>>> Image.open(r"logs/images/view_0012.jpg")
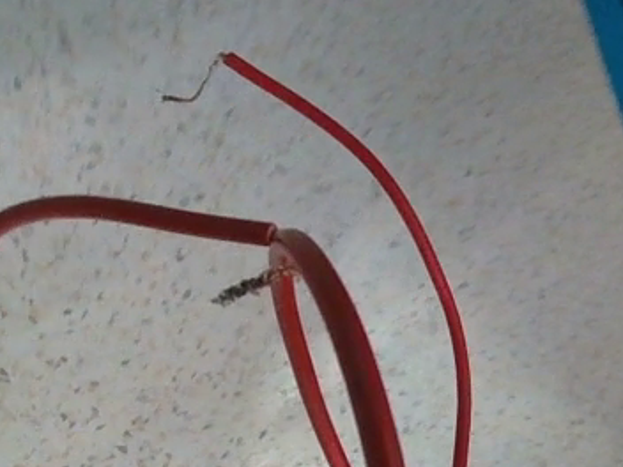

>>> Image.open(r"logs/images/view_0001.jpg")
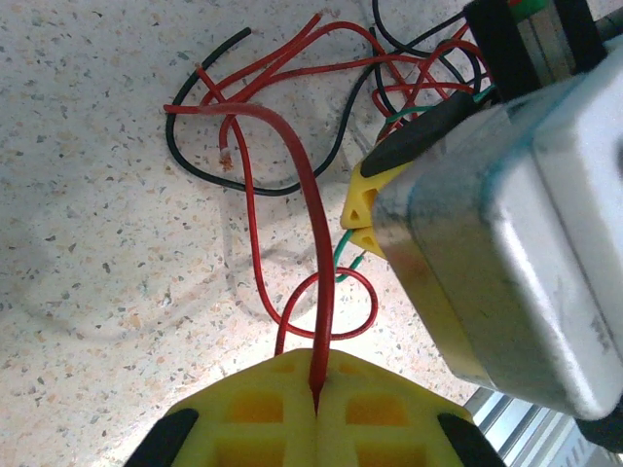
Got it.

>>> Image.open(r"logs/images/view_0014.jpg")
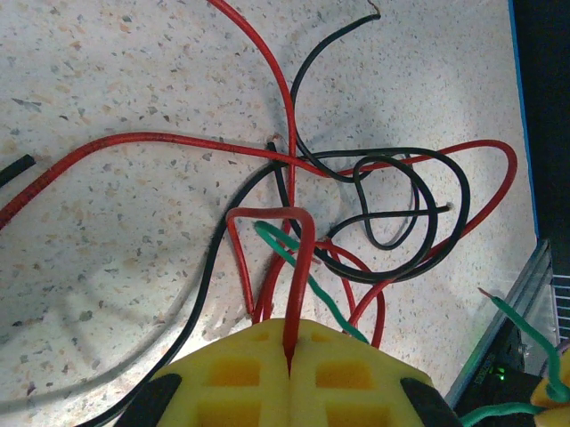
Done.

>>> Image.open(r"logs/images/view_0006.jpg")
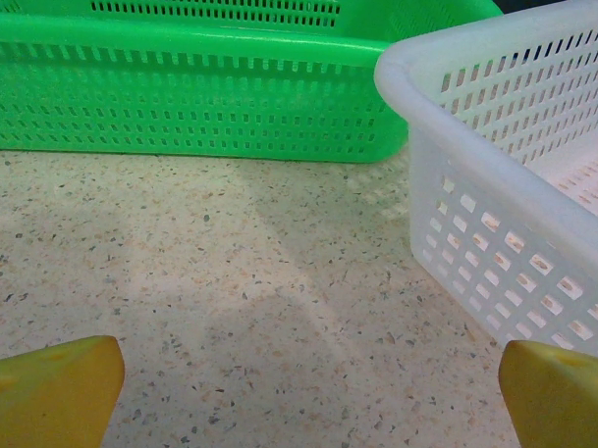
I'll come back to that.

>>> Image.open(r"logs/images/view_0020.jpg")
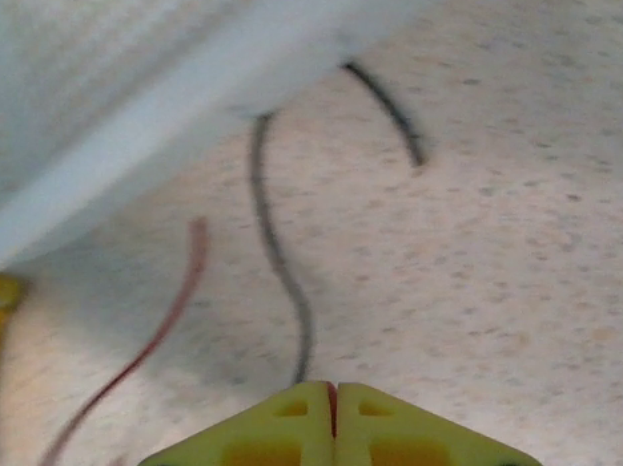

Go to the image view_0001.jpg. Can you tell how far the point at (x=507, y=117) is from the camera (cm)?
6.0
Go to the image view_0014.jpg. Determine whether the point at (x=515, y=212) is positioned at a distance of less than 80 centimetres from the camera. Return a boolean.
True
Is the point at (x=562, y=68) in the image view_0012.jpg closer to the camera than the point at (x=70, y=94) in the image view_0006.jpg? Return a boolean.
False
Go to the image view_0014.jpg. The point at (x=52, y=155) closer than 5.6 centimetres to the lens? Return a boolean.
False
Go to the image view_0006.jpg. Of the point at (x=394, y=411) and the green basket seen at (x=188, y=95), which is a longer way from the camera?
green basket seen at (x=188, y=95)
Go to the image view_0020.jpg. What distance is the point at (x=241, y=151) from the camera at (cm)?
23.0
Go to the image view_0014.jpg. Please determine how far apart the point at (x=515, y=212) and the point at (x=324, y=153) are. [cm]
36.0
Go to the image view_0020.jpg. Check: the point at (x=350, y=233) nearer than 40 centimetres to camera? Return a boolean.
True
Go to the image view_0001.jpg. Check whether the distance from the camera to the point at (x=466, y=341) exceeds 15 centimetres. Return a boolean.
False
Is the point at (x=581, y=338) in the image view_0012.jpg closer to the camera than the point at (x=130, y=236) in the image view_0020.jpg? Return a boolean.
False
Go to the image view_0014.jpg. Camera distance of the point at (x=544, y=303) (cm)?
50.5
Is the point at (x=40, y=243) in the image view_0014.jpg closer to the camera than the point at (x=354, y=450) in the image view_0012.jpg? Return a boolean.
True
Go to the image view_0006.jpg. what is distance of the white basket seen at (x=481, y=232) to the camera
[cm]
14.2
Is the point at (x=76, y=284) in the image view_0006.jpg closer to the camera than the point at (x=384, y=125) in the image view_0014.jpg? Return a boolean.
True
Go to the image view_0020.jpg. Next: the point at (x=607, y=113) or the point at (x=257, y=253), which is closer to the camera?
point at (x=607, y=113)
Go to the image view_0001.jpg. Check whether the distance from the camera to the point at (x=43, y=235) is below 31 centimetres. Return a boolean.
True
